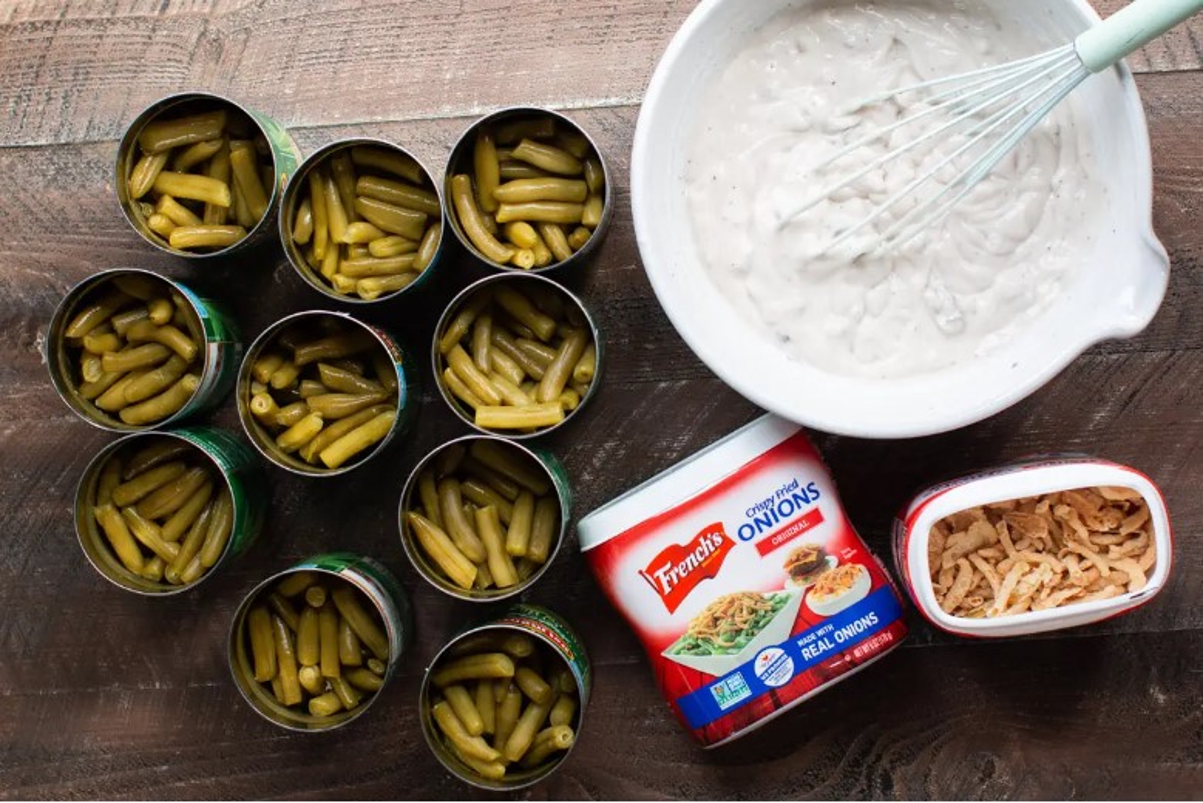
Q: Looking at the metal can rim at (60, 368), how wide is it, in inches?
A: about 3.0 in
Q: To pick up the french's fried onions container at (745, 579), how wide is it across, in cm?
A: about 12.2 cm
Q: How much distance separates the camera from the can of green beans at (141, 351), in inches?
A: about 26.5 in
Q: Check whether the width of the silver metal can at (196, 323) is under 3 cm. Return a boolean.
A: false
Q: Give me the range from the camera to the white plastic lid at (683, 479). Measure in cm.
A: about 64.7 cm
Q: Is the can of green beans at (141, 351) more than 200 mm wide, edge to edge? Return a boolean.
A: false
